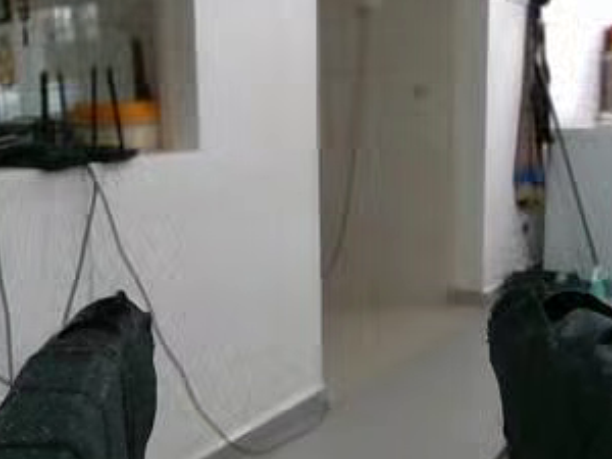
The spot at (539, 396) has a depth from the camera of 3.6 inches.
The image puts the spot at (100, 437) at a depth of 3.0 inches.
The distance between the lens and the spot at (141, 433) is 3.6 inches.
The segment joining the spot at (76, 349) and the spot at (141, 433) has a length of 0.5 inches.
